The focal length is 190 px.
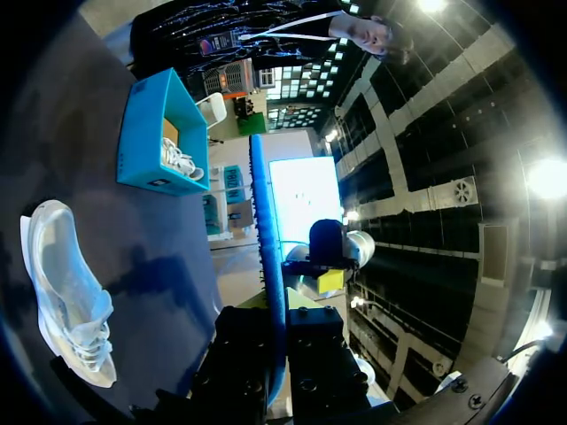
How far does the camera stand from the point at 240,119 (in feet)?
21.30

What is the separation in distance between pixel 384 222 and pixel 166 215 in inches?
231.90

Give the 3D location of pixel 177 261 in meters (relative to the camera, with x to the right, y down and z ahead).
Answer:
(-0.372, 0.160, 0.584)

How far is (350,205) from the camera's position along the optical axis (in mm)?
6777

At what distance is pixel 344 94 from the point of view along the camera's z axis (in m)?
5.66

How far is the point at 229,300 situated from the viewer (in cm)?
205.9

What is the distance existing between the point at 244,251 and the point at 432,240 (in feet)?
14.19

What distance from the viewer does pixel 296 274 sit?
32.7 cm

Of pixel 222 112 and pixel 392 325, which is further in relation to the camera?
pixel 392 325

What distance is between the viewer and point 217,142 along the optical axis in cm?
257.7

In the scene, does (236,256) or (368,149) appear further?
(368,149)

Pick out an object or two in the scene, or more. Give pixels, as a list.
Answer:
- shoe [66,293]
- insole [267,266]

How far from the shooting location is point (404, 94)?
3278 mm

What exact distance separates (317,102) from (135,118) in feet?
26.77

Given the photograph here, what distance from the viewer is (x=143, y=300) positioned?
337mm

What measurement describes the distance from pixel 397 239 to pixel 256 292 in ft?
14.82

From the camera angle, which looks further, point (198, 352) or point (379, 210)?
point (379, 210)

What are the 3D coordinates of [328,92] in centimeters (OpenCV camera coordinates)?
(190.9, -512.1, 631.0)
